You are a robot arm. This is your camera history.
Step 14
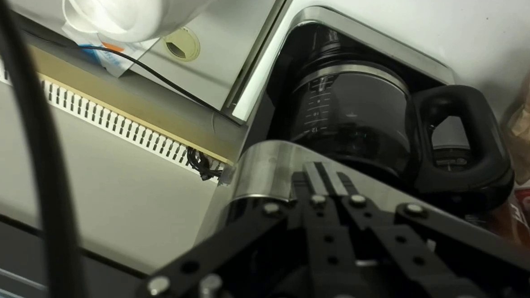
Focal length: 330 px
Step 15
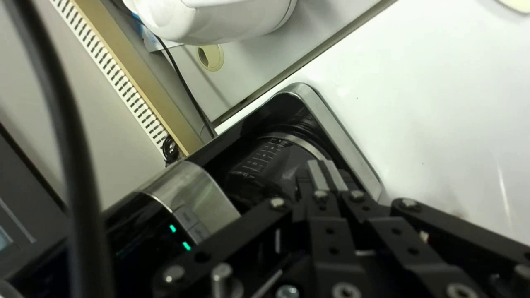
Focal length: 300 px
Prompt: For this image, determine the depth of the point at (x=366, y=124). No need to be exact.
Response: About 396 mm from the camera.

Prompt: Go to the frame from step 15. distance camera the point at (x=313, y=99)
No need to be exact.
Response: It's about 389 mm away.

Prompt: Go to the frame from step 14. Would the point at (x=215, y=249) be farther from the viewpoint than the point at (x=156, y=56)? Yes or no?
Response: no

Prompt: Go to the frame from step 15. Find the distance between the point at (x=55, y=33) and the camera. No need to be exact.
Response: Approximately 596 mm.

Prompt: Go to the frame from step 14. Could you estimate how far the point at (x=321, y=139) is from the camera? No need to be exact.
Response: It's about 278 mm away.

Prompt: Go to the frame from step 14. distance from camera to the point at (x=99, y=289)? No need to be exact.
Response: It's about 425 mm away.

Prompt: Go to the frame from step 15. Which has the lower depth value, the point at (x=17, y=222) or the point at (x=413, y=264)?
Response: The point at (x=413, y=264).

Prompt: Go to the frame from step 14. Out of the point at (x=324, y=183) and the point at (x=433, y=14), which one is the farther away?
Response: Probably the point at (x=433, y=14).

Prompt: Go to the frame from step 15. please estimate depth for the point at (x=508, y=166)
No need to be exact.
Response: 340 mm.

